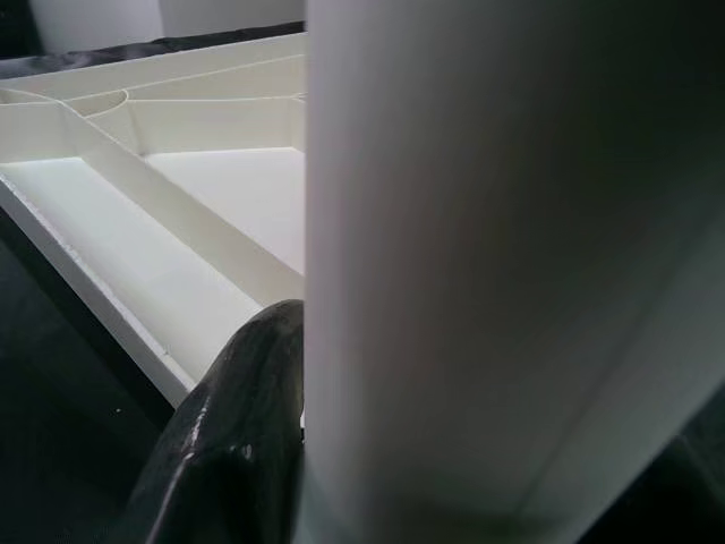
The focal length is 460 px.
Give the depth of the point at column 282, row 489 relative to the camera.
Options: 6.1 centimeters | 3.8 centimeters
6.1 centimeters

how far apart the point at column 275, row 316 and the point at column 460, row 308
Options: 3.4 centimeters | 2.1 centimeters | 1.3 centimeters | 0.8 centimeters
3.4 centimeters

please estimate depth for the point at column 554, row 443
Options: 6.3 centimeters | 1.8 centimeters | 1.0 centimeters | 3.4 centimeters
6.3 centimeters

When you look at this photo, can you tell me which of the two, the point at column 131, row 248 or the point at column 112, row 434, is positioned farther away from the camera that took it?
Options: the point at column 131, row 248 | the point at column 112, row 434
the point at column 131, row 248

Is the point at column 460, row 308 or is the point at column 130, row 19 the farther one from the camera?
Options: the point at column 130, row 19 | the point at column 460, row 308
the point at column 130, row 19

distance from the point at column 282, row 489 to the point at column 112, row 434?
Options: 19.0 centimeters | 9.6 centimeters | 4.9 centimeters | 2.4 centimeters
9.6 centimeters

